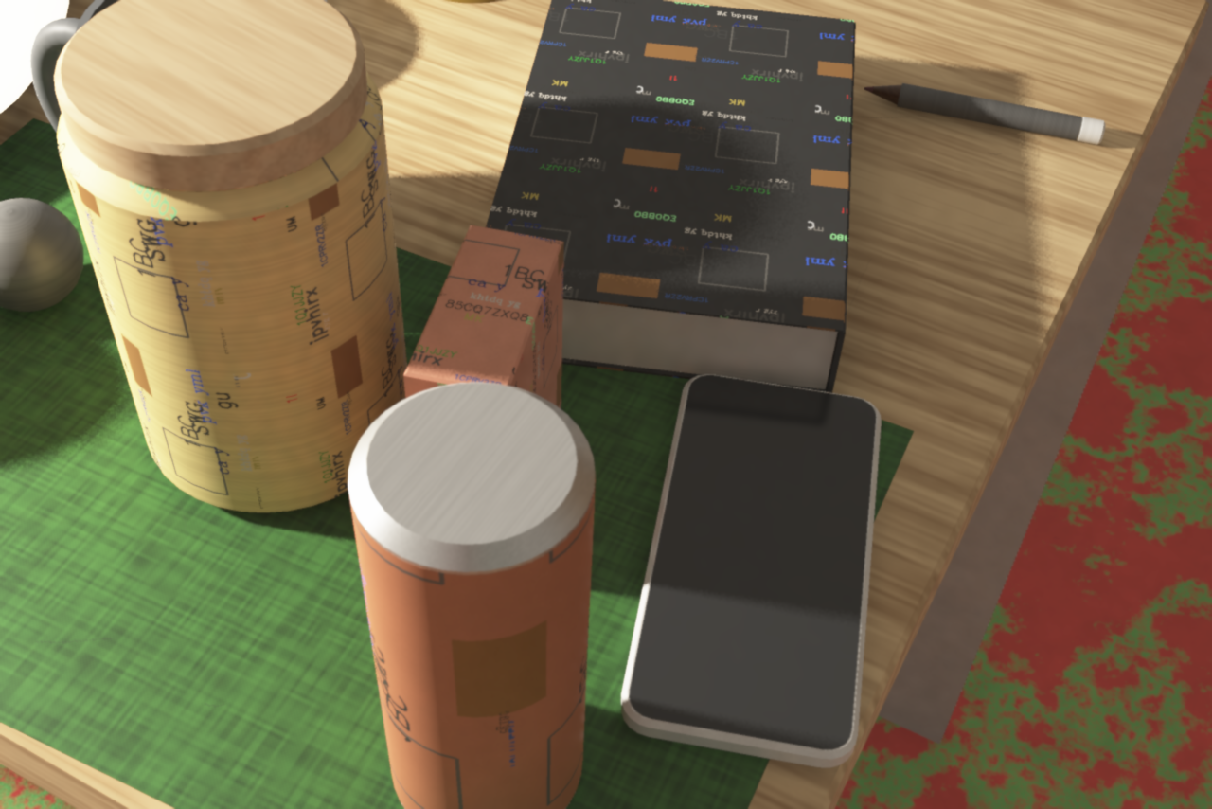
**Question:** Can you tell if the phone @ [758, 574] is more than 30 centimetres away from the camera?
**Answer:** Yes.

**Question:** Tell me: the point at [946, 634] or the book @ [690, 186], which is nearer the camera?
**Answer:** book @ [690, 186]

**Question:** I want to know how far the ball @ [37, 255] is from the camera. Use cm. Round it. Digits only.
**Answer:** 50

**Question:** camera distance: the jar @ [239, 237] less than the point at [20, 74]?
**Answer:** Yes.

